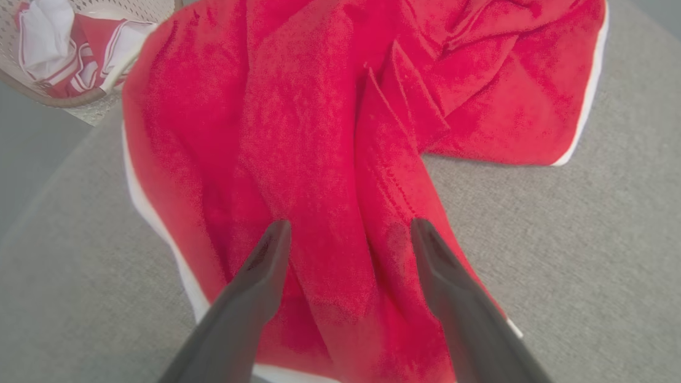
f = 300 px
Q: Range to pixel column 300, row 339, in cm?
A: 12.9 cm
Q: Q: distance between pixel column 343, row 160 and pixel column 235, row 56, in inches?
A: 3.1 in
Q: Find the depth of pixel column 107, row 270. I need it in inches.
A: 5.6 in
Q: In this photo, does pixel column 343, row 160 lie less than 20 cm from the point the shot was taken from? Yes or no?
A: yes
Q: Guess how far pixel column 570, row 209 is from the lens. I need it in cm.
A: 17.1 cm
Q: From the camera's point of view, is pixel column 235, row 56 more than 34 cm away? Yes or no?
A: no
